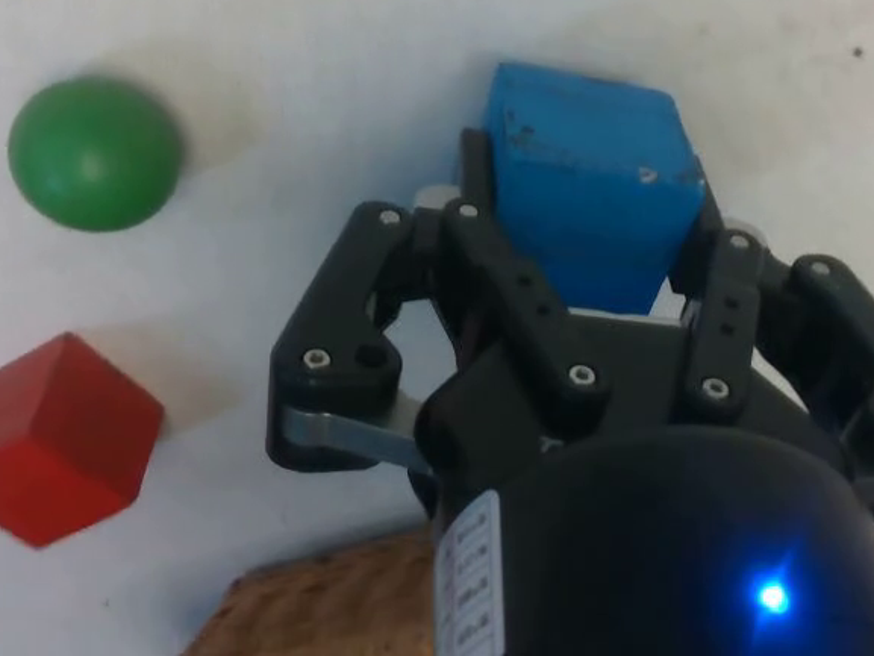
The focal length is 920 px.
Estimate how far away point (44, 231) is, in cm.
30.3
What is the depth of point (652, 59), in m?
0.270
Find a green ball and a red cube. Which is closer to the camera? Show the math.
Green ball: at (94, 147), depth ≈ 23.9 cm
Red cube: at (67, 427), depth ≈ 31.1 cm
Depths: 23.9 < 31.1
Closer to the camera: green ball
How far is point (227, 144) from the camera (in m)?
0.284
